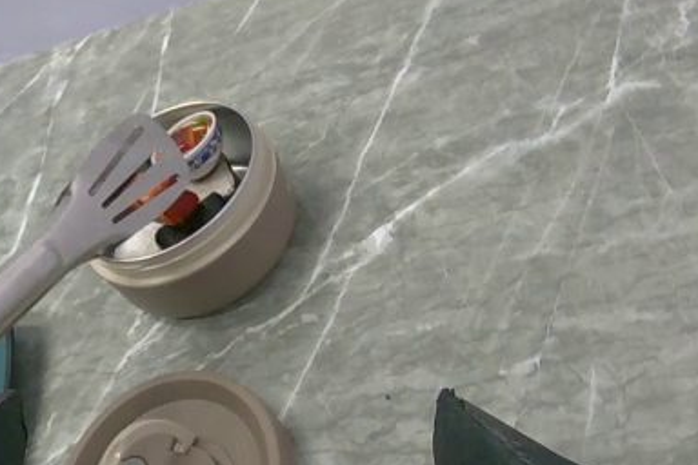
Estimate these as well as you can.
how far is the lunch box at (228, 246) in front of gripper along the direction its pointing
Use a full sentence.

The approach-axis offset between the TCP and the lunch box at (228, 246) is 168 millimetres.

